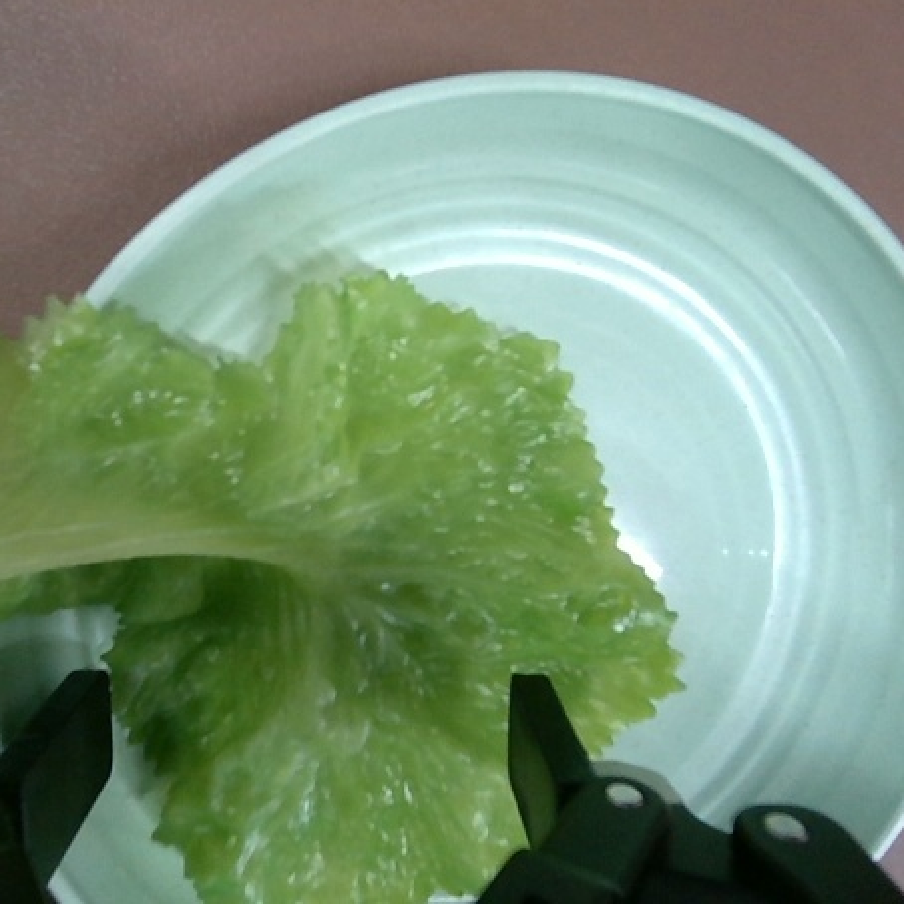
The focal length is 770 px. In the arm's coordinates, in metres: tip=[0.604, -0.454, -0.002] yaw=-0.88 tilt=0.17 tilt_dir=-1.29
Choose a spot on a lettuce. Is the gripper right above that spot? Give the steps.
Lettuce: at (371, 604)
Where the gripper would land: (308, 726)
Offset right in the image ≈ 0.010 m
Offset up in the image ≈ 0.037 m
Image right, in the arm's axes = (cos(yaw), sin(yaw)) = (cos(-0.88), sin(-0.88)) = (0.637, -0.771)
Image up, in the arm's axes = (-sin(yaw), cos(yaw)) = (0.771, 0.637)
Move = offset right × image right + offset up × image up = 0.010 × (0.637, -0.771) + 0.037 × (0.771, 0.637) = (0.035, 0.016) m
Goal = tip + move = (0.604, -0.454) + (0.035, 0.016) = (0.639, -0.438) m
Length of the move = √(0.035² + 0.016²) = 0.038 m
Lined up (within 0.02 m)? 0.038 ≥ 0.02, so no
